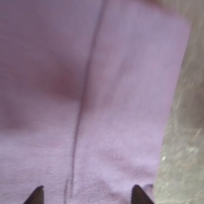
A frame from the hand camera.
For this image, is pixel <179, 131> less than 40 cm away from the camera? Yes.
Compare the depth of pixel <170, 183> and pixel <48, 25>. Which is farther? Pixel <170, 183>.
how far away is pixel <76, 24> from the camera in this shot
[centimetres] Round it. 15 cm.
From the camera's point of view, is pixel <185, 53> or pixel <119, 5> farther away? Pixel <185, 53>.
